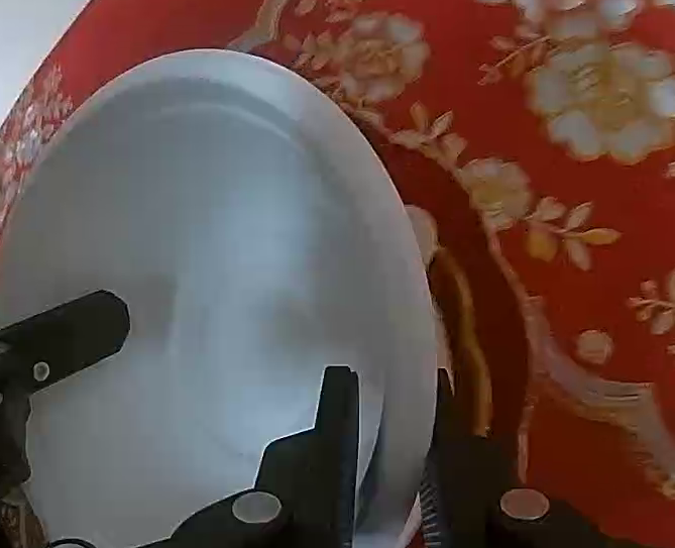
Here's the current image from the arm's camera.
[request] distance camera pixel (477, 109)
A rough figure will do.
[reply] 24 centimeters
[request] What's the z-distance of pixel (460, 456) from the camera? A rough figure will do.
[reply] 9 centimeters
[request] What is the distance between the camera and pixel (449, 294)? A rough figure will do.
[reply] 18 centimeters
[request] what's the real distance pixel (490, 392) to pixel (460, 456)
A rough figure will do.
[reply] 8 centimeters
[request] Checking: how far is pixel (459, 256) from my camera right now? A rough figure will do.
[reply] 18 centimeters
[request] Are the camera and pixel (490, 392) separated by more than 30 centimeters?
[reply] no
